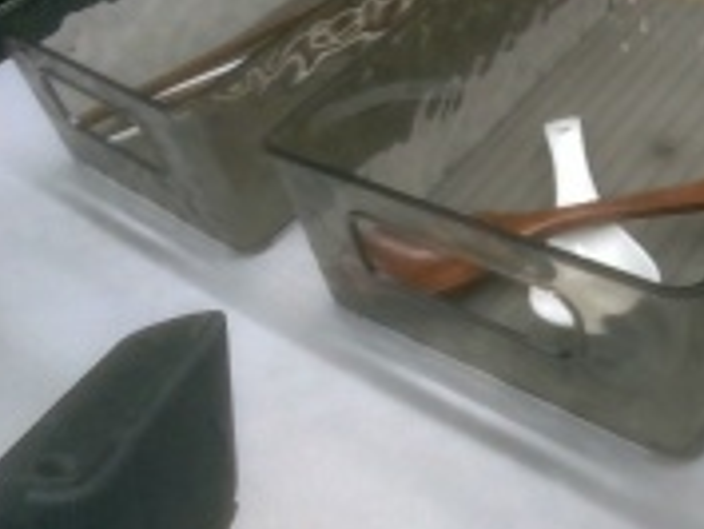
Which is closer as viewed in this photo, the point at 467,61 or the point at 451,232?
the point at 451,232

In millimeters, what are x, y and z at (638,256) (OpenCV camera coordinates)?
(97, -3, 286)

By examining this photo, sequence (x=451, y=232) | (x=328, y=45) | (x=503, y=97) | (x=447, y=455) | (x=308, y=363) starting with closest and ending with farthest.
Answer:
(x=451, y=232) < (x=447, y=455) < (x=308, y=363) < (x=328, y=45) < (x=503, y=97)

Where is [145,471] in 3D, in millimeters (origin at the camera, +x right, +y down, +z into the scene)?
(-17, 17, 72)

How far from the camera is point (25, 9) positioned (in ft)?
1.364

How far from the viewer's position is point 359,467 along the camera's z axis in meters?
0.277

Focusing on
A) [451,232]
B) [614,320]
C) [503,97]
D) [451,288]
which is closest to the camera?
[614,320]

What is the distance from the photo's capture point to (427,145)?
1.143 feet

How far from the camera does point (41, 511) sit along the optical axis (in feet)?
0.206

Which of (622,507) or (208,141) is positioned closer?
(622,507)

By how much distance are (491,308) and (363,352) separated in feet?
0.210

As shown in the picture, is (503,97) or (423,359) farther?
(503,97)

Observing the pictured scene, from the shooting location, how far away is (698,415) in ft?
0.762

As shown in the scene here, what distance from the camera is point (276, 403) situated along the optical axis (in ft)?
1.003

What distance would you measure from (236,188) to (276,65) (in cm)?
5.0

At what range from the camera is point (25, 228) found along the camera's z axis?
423mm

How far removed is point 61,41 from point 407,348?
0.801 feet

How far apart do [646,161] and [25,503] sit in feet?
1.040

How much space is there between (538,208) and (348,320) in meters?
0.087

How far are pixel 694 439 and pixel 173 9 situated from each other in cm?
35.0

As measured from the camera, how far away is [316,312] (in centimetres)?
33.3

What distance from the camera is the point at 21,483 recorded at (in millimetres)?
65

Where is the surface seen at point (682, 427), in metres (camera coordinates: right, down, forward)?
(0.093, 0.046, 0.233)
